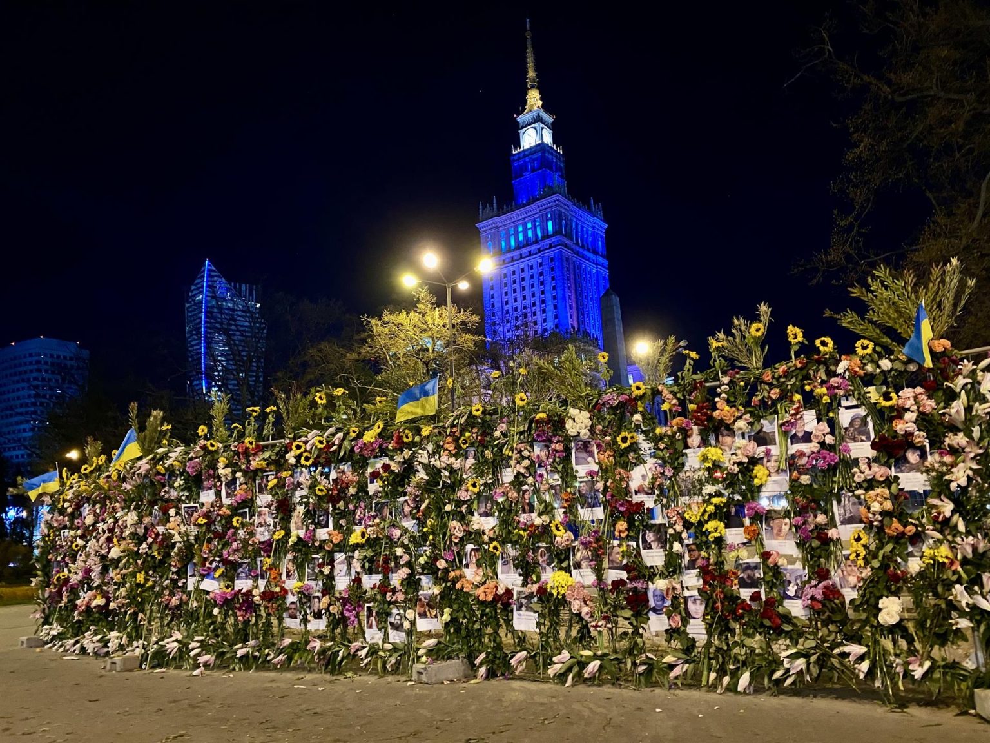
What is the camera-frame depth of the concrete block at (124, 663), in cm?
793.4
